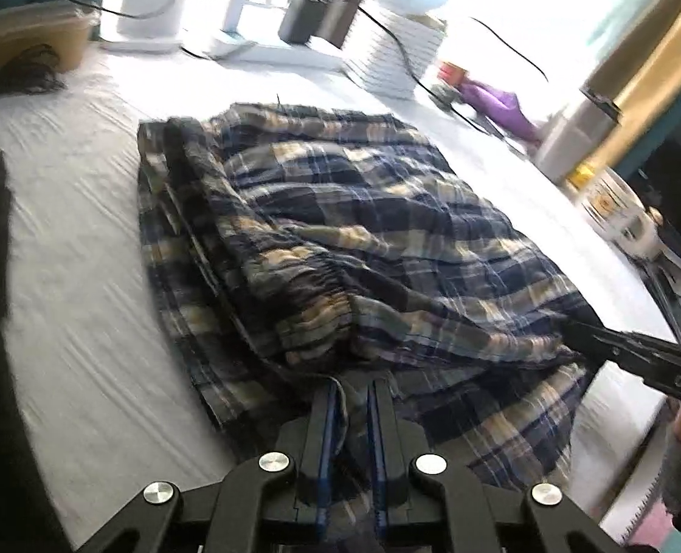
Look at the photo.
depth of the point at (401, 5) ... 371 mm
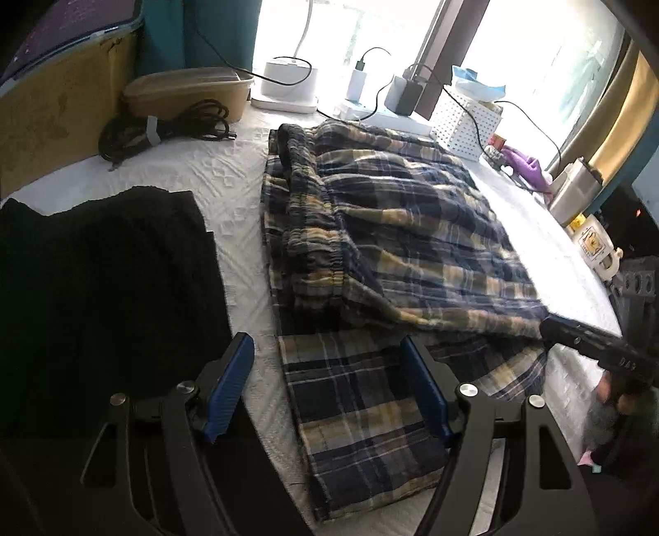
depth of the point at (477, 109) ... 304 mm
